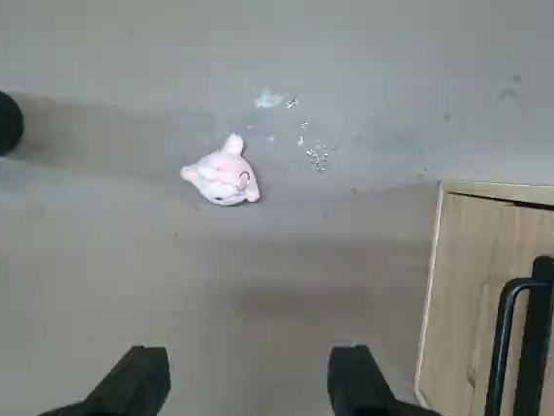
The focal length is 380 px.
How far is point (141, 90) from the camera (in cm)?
54.0
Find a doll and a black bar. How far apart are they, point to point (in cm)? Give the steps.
Doll: at (222, 176), depth: about 48.2 cm
Black bar: at (536, 341), depth: about 32.1 cm
Offset in the image plane: about 33.9 cm
Depth offset = 48.2 - 32.1 = 16.1 cm
Straight-line distance = sqrt(offset in the image plane^2 + depth offset^2) = sqrt(33.9^2 + 16.1^2) = 37.5 cm
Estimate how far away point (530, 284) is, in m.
0.315
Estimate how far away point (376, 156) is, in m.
0.546
